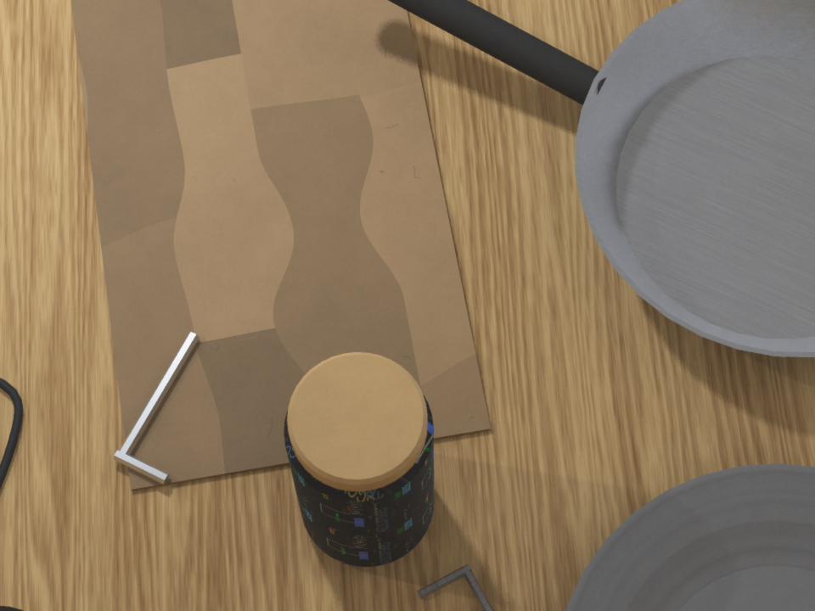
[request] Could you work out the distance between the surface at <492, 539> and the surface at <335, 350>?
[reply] 0.142 m
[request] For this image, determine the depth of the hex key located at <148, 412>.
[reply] 1.090 m
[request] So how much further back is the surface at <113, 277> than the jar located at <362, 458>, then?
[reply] 0.201 m
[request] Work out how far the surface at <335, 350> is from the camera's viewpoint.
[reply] 1.110 m
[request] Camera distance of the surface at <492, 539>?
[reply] 1.068 m
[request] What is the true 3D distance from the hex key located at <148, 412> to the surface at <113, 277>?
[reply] 0.090 m
